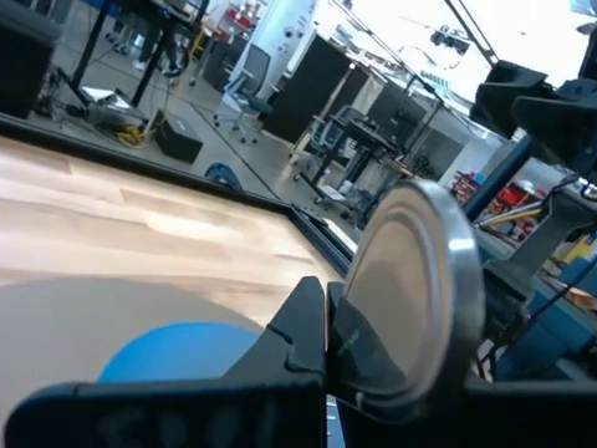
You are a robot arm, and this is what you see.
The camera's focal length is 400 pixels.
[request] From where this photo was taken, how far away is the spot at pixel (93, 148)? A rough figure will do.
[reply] around 0.50 meters
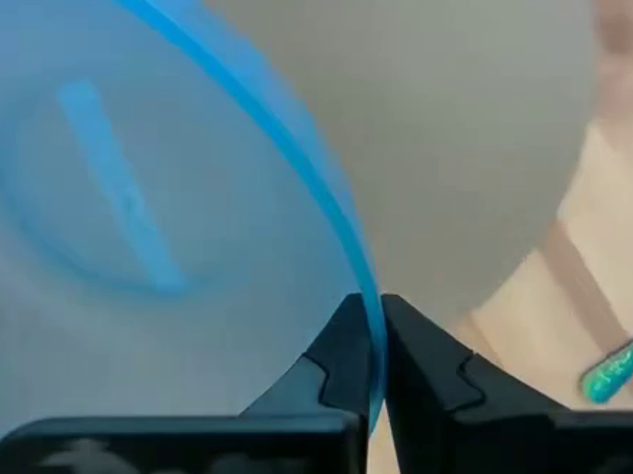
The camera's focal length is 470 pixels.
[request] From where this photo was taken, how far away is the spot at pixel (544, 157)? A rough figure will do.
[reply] around 0.27 meters
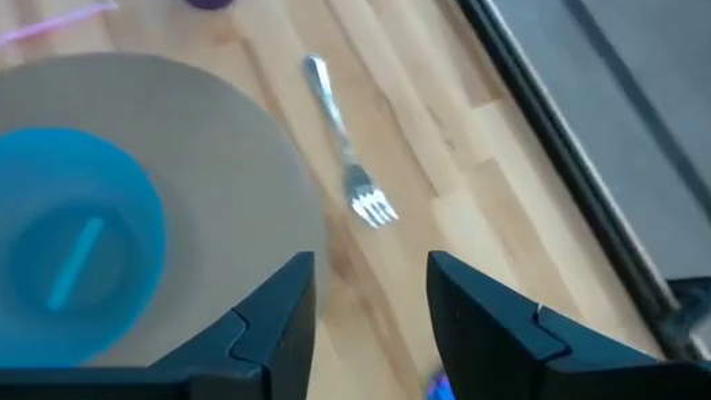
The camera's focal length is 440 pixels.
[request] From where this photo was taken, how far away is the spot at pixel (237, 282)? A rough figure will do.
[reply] around 0.36 meters
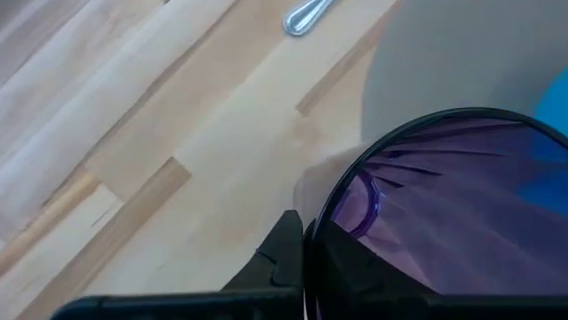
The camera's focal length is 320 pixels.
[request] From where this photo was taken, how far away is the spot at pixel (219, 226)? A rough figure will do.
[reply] around 0.26 meters
